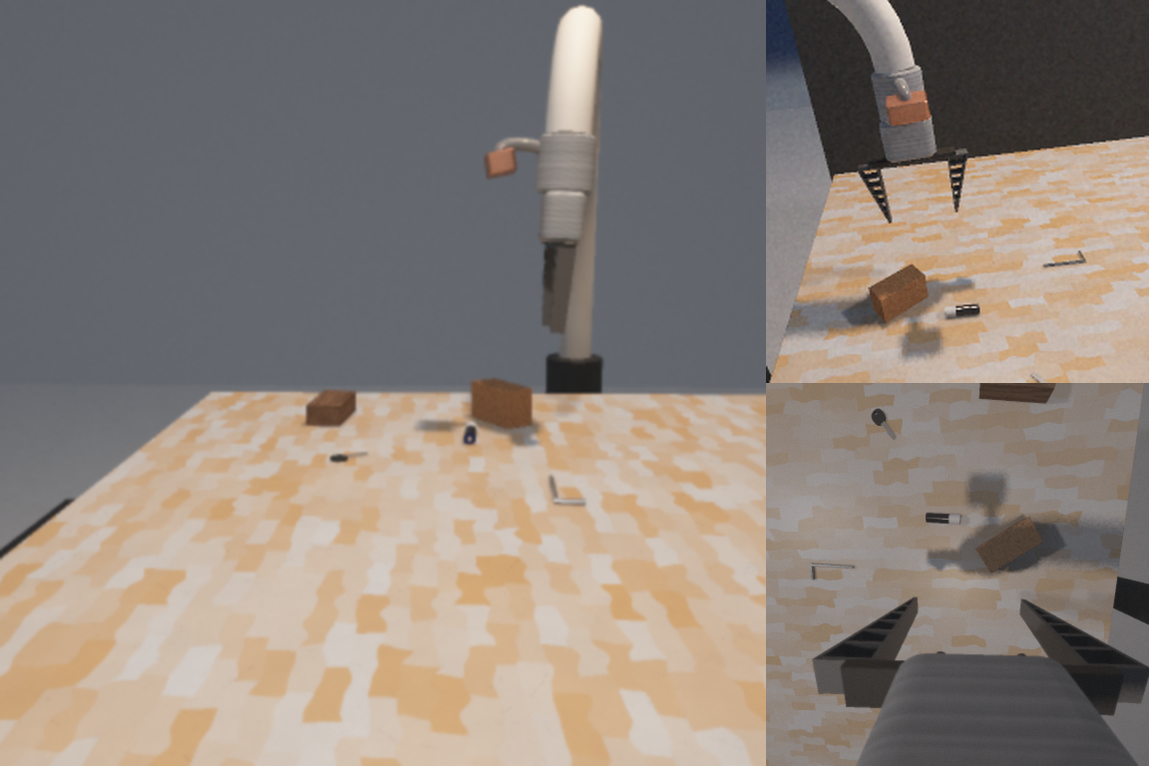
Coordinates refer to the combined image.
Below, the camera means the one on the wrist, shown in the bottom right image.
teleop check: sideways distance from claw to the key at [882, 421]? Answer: 0.118 metres to the left, more or less.
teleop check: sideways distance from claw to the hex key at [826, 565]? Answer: 0.224 metres to the left, more or less.
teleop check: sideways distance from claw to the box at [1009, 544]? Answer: 0.054 metres to the right, more or less.
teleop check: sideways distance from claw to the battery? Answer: 0.033 metres to the left, more or less.
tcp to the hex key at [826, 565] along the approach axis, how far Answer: 0.128 metres.
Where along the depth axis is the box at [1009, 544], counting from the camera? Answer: 0.236 metres, roughly.
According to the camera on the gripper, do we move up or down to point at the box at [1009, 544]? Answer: Move up in the image.
